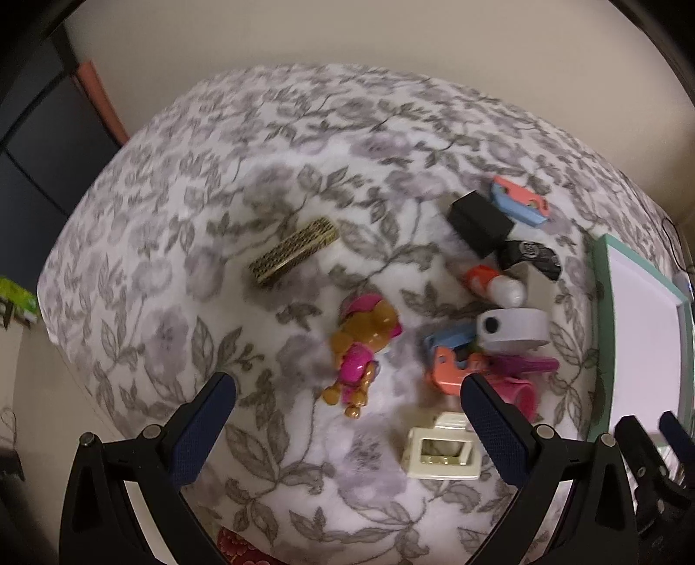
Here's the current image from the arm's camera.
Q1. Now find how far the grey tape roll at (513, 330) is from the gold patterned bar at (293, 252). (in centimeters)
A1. Roughly 17 centimetres

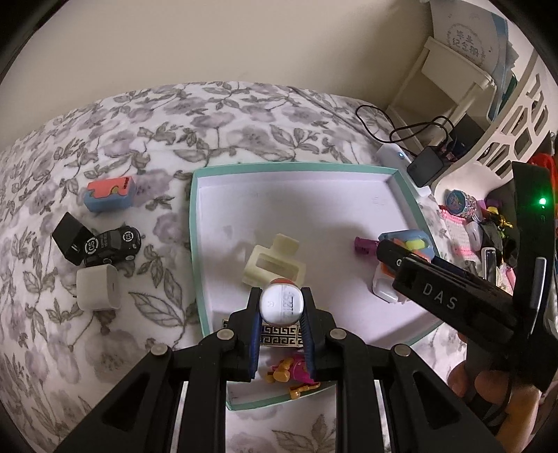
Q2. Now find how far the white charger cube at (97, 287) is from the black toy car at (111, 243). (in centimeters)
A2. Roughly 5 centimetres

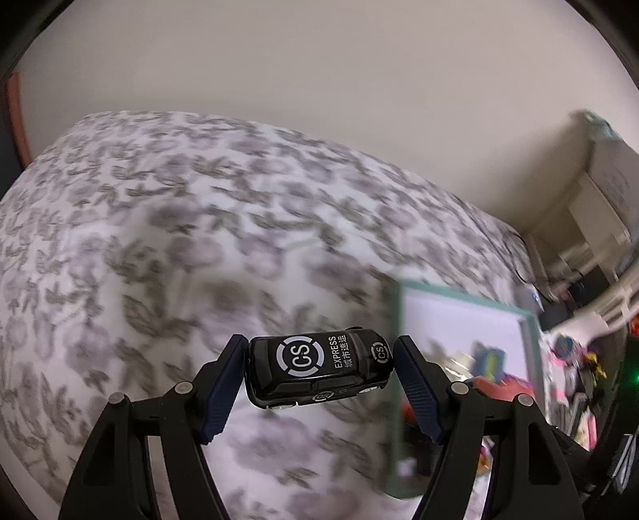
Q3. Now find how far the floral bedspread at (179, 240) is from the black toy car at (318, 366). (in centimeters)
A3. Roughly 24 centimetres

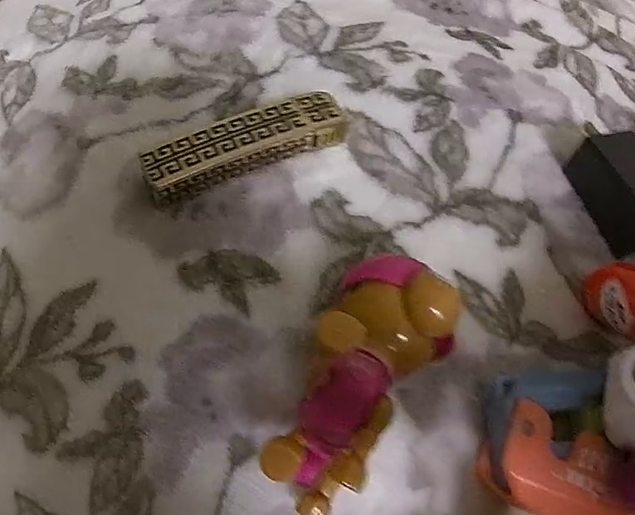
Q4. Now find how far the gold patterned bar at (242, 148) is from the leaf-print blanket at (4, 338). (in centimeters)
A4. Roughly 11 centimetres

